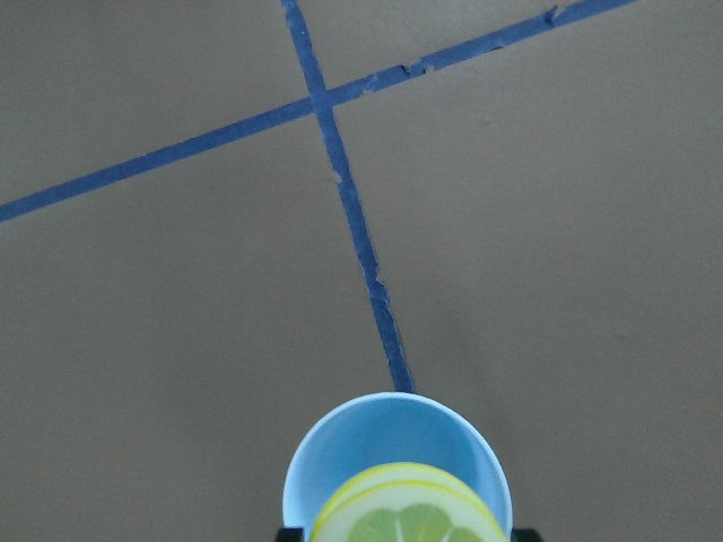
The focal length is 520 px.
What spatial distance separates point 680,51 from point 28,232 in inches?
14.53

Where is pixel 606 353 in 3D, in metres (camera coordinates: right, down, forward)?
(0.118, 0.041, 0.253)

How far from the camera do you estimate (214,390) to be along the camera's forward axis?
277mm

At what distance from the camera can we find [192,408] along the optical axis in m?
0.278

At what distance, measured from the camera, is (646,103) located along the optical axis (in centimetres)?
26.4

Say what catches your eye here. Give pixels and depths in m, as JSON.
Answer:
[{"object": "slice", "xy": [409, 517], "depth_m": 0.134}]

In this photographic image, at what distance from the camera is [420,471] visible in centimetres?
14.2

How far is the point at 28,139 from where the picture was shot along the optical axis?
1.019 feet

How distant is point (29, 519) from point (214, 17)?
0.300 metres

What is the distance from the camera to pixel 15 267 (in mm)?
302

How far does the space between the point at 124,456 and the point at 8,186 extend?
0.173m

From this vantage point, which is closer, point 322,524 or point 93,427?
point 322,524

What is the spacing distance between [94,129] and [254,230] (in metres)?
0.118

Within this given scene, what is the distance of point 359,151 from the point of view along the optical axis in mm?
282

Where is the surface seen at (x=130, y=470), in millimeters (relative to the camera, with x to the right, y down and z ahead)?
(-124, 108, 279)

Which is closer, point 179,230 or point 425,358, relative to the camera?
point 425,358

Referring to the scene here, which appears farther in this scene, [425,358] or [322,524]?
[425,358]

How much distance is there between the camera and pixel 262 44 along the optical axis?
297mm
